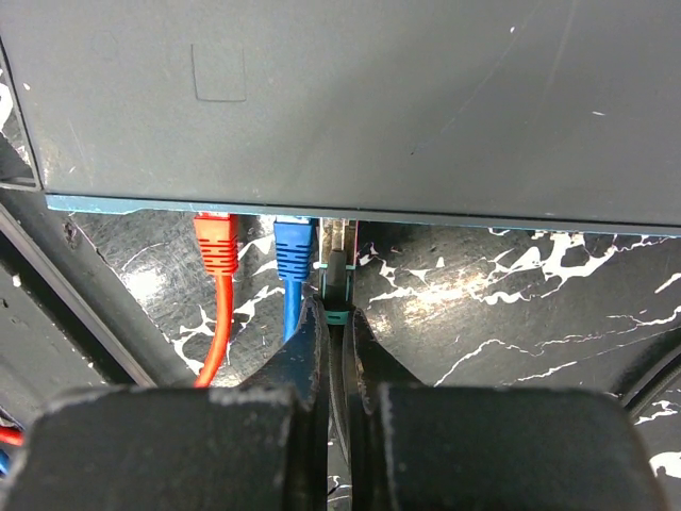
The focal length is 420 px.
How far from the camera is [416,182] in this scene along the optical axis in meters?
0.108

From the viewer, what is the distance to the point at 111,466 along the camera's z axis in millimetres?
30

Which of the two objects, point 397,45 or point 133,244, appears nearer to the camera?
point 397,45

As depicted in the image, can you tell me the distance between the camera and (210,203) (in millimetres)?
115

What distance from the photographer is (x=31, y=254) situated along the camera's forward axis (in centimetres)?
19.3

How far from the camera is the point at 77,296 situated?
20.5cm

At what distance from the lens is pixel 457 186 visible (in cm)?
10.7

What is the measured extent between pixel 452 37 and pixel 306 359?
0.079 m

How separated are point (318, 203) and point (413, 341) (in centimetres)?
9.1

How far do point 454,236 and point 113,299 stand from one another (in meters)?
0.166

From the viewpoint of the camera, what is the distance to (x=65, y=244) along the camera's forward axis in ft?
0.641

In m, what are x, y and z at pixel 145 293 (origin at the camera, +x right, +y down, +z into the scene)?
(-0.087, 0.015, 0.181)

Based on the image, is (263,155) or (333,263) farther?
(333,263)

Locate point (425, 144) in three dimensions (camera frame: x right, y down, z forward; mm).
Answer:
(20, -29, 103)

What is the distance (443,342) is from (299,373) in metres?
0.107

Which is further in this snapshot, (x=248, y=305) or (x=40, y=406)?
(x=40, y=406)

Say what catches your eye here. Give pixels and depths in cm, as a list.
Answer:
- dark plug [336, 278]: 13.8 cm
- orange plug [217, 240]: 14.5 cm
- blue plug [292, 247]: 14.3 cm

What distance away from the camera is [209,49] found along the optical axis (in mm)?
99
